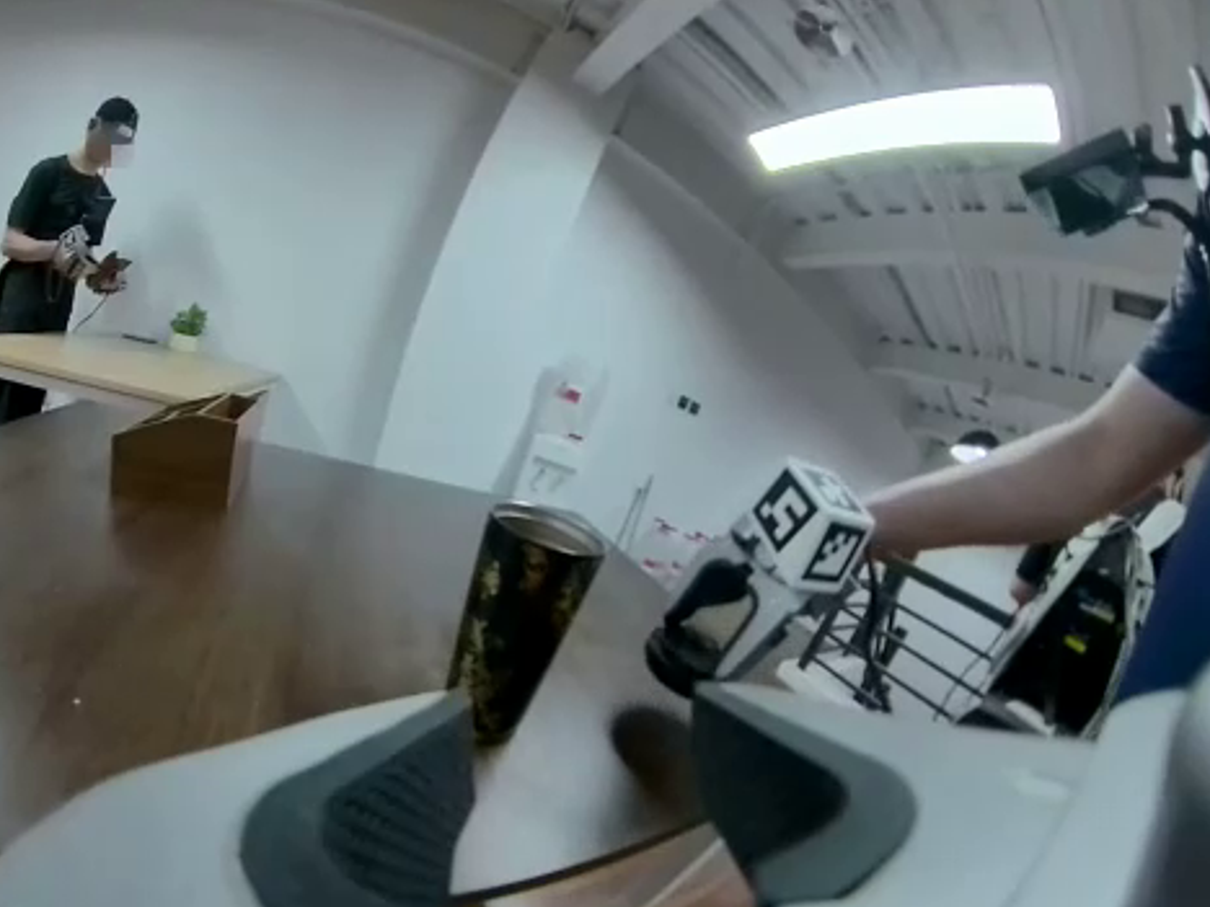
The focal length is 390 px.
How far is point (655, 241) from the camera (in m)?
2.030
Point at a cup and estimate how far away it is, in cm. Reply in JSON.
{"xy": [520, 616], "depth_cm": 23.5}
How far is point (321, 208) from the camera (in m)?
1.343
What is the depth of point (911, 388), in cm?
359.6
